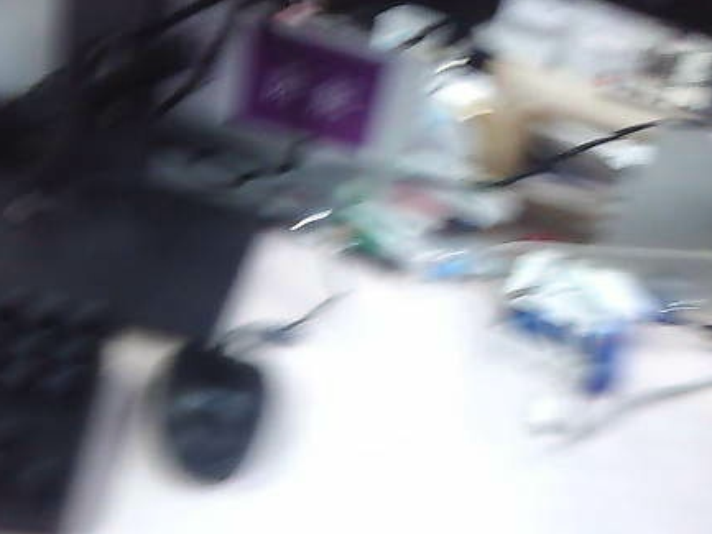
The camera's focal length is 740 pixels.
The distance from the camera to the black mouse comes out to 38 cm.
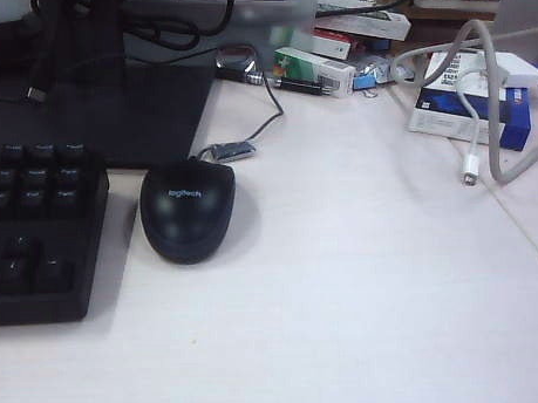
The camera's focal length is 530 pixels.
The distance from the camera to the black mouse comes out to 33 cm.
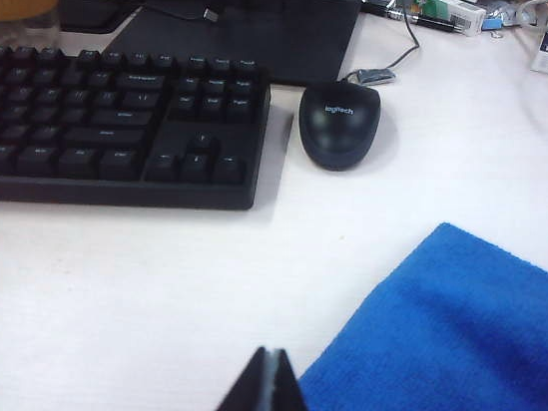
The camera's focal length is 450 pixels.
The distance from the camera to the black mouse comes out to 32 cm.
